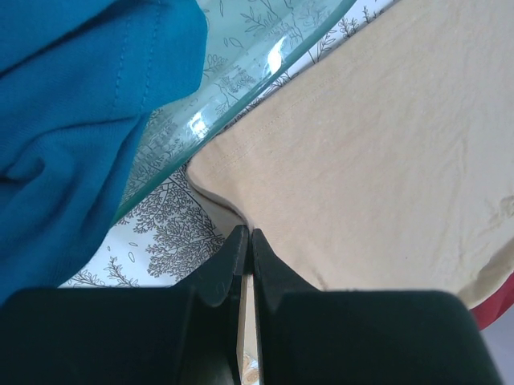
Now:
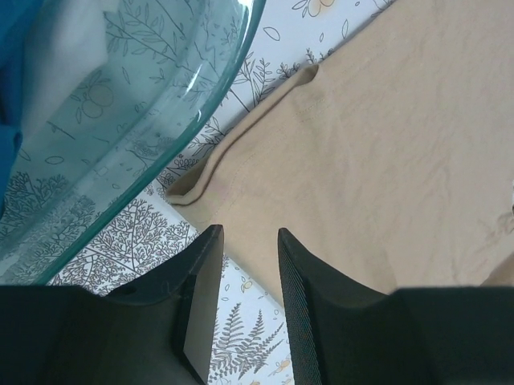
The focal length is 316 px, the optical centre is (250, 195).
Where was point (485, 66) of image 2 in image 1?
[506, 42]
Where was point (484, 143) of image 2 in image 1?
[497, 120]
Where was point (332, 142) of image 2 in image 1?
[378, 95]
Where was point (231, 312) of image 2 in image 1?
hidden
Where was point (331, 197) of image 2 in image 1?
[370, 152]
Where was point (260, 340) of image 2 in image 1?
hidden
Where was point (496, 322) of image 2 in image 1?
on the gripper
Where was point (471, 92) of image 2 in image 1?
[491, 66]
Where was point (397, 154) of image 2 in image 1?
[427, 118]
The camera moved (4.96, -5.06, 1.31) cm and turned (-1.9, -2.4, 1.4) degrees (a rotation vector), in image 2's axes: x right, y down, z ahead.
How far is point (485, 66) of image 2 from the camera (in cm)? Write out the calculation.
In image 1: (506, 42)
Lens distortion: small
Without the rotation = (506, 42) rotated by (1.9, 2.4, -1.4) degrees = (529, 16)
Shift in y = 16 - 66 = -50 px
Pixels from centre = 16 - 195 = -179 px
Depth = (focal length * move down - pixels from centre * move ahead) / shift = (316 * (-5.06) - (-179) * 1.31) / (-50) = (-1598.96 - (-234.49)) / (-50) = -1364.47 / (-50) = 27.3 cm
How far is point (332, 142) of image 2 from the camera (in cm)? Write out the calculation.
In image 1: (378, 95)
Lens distortion: small
Without the rotation = (378, 95) rotated by (1.9, 2.4, -1.4) degrees = (393, 78)
Shift in y = 78 - 142 = -64 px
Pixels from centre = 78 - 195 = -117 px
Depth = (focal length * move down - pixels from centre * move ahead) / shift = (316 * (-5.06) - (-117) * 1.31) / (-64) = (-1598.96 - (-153.27)) / (-64) = -1445.69 / (-64) = 22.6 cm
